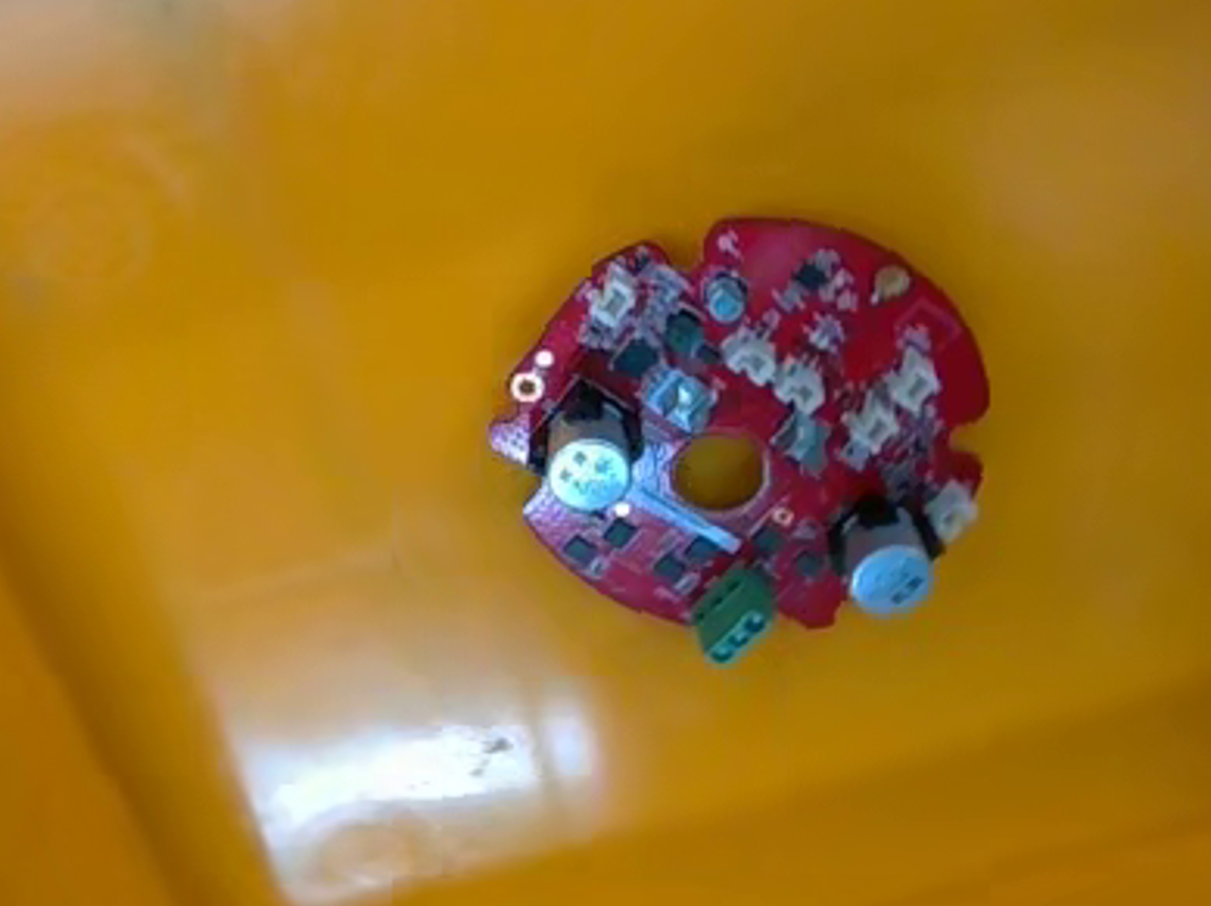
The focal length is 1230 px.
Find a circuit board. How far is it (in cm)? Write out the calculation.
Position in the image: (838, 375)
Opposite edges: (506, 409), (954, 430)
Span in the image = √((954 - 506)² + (430 - 409)²) = 448 px
True span ≈ 8.5 cm
Distance from the camera = focal length · true span / span in the image = 1230 · 8.5 / 448 = 23.3 cm
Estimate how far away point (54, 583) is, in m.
0.254
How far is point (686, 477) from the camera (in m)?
0.244
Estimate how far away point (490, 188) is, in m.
0.223
